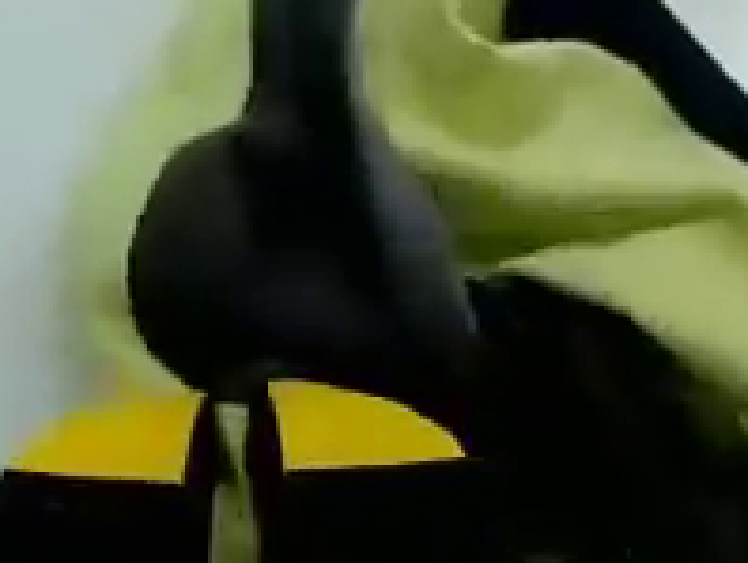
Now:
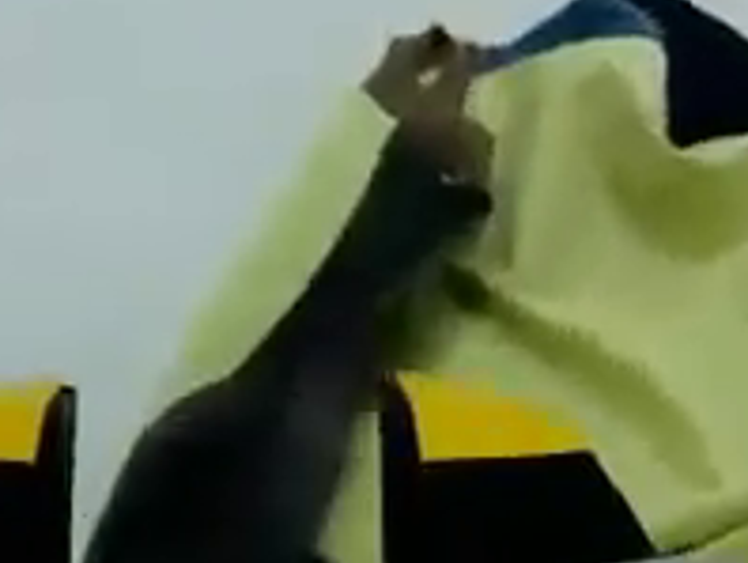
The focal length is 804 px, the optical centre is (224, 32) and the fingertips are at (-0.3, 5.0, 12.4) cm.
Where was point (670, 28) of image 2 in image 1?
out of view
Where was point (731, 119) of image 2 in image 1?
[565, 27]
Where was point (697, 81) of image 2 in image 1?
out of view
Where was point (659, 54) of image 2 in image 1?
out of view
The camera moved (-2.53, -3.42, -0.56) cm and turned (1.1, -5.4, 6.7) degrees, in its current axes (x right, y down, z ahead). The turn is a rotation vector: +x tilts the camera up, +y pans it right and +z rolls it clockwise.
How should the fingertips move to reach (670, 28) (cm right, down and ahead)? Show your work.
Same point in image 1: out of view, so can't triangulate
Estimated depth ≈ 27.2 cm
Right of the camera ≈ 17.0 cm
Down from the camera ≈ -0.2 cm
Offset = (right, down, depth) - fingertips = (17.0, -0.2, 27.2) - (-0.3, 5.0, 12.4) = (17.3, -5.2, 14.8) cm
Would closing now pinch that exact spot? no
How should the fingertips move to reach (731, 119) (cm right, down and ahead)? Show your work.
Same point in image 1: (565, 27)
Lens distortion: too large to triangulate
Estimated depth ≈ 24.8 cm
Right of the camera ≈ 18.4 cm
Down from the camera ≈ 3.1 cm
Offset = (right, down, depth) - fingertips = (18.4, 3.1, 24.8) - (-0.3, 5.0, 12.4) = (18.7, -1.9, 12.4) cm
Would closing now pinch that exact spot? no
